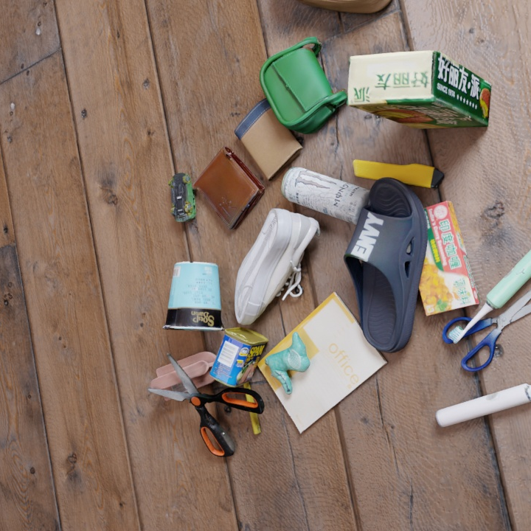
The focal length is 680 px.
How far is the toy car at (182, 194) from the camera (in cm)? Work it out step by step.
Opposite edges: (180, 172), (184, 222)
Physical size across the line of sight ≈ 9.3 cm
Apparent size = √((184 − 180)² + (222 − 172)²) = 50 px
Depth = focal length × physical size ÷ apparent size = 680 × 9.3 ÷ 50 = 126.5 cm
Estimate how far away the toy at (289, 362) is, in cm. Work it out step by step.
Opposite edges: (272, 376), (305, 346)
Physical size across the line of sight ≈ 7.5 cm
Apparent size = √((305 − 272)² + (376 − 346)²) = 45 px
Depth = focal length × physical size ÷ apparent size = 680 × 7.5 ÷ 45 = 113.3 cm
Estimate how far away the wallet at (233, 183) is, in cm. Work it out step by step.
Opposite edges: (208, 164), (249, 211)
Physical size across the line of sight ≈ 11.0 cm
Apparent size = √((249 − 208)² + (211 − 164)²) = 62 px
Depth = focal length × physical size ÷ apparent size = 680 × 11.0 ÷ 62 = 120.6 cm
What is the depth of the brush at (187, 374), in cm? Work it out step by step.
Opposite edges: (151, 380), (213, 380)
Physical size across the line of sight ≈ 11.4 cm
Apparent size = 213 − 151 = 62 px
Depth = focal length × physical size ÷ apparent size = 680 × 11.4 ÷ 62 = 125.0 cm
